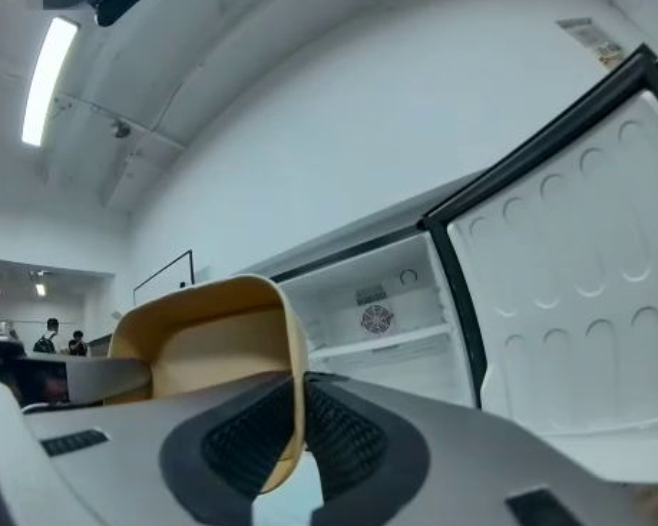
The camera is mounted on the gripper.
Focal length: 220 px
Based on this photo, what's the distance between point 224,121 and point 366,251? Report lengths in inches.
It's about 78.2 inches.
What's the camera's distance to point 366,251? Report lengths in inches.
About 18.1 inches from the camera.
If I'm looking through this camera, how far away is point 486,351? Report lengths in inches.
That's 11.3 inches.
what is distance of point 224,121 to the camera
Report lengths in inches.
Maybe 63.4 inches.
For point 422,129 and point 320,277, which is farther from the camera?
point 422,129
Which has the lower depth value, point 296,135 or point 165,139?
Point 296,135 sits closer.
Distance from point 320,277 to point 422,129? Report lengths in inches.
My estimate is 36.1 inches.
